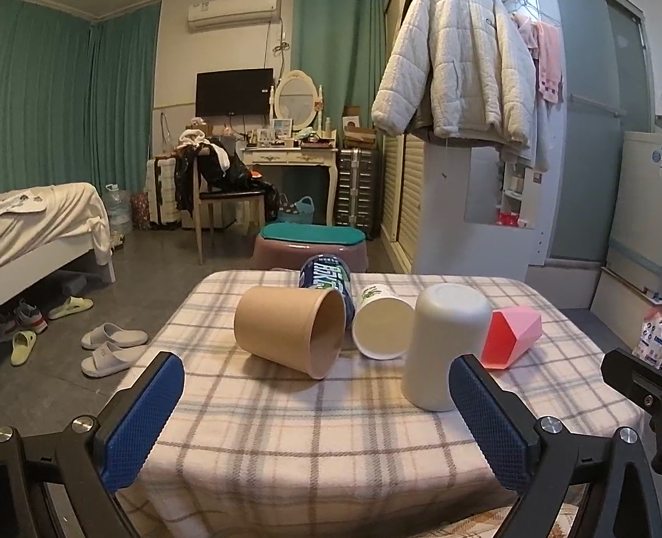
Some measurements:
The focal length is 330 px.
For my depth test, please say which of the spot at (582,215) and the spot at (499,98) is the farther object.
the spot at (582,215)
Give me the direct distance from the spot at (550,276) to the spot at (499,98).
1.00 meters
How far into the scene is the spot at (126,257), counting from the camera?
2.00 meters
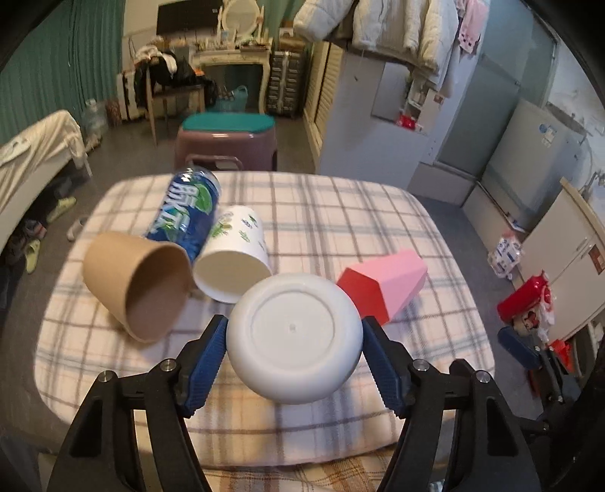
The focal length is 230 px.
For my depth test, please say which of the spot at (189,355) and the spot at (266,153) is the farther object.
the spot at (266,153)
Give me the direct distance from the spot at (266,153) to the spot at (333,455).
0.74 meters
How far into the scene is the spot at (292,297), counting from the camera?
0.11 meters
